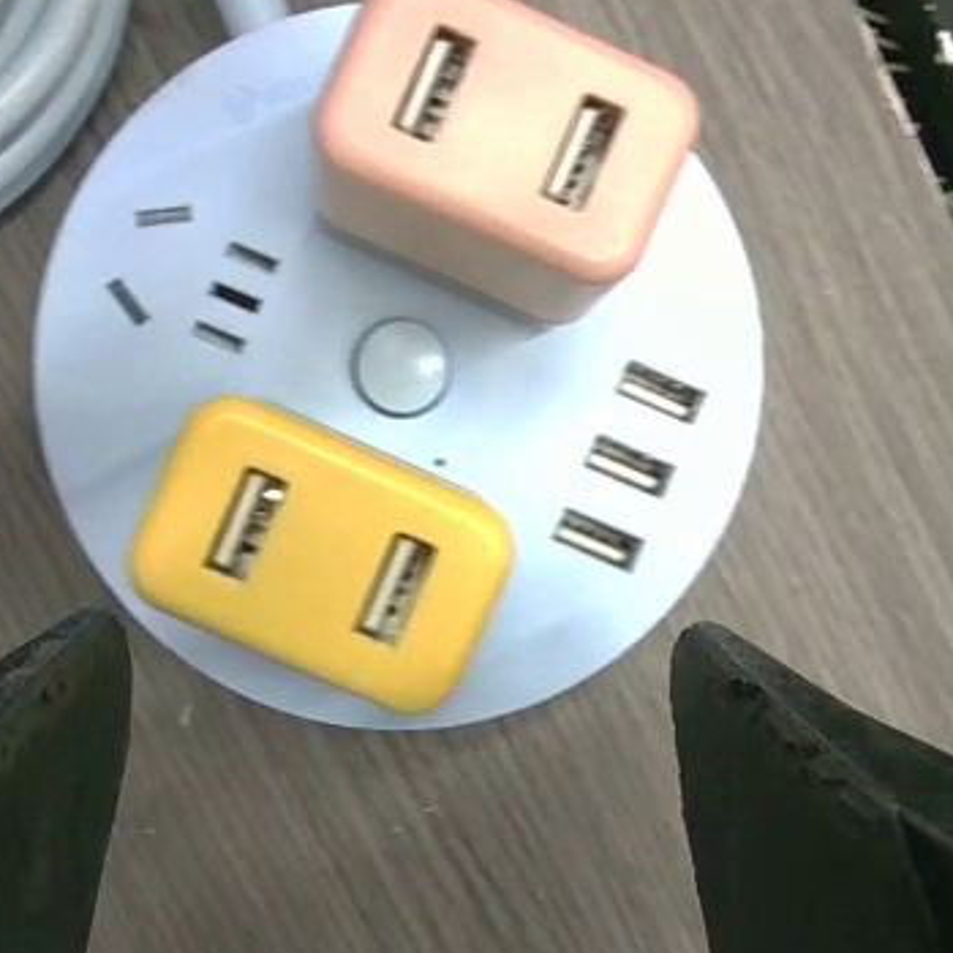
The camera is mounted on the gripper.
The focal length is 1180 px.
To slide the yellow plug to the nearest side edge of the photo, which way should it move, right or left? Answer: left
If this photo were rotated 90 degrees counterclockwise, would the round white socket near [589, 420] be above or below the yellow plug? Answer: above
